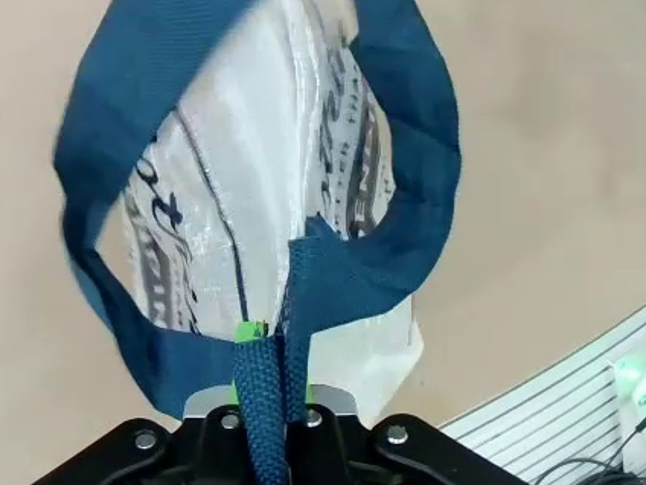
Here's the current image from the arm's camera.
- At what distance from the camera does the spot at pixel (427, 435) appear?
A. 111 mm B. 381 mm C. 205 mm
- A
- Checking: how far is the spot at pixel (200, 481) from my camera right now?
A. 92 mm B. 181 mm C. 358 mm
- A
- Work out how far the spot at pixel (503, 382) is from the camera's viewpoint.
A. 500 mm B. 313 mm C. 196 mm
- A
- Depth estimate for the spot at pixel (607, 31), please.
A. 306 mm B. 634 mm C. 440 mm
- C
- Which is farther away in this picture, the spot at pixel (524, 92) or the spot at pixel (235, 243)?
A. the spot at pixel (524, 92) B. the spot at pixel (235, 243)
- A
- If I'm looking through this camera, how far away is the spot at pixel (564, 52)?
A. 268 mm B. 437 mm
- B
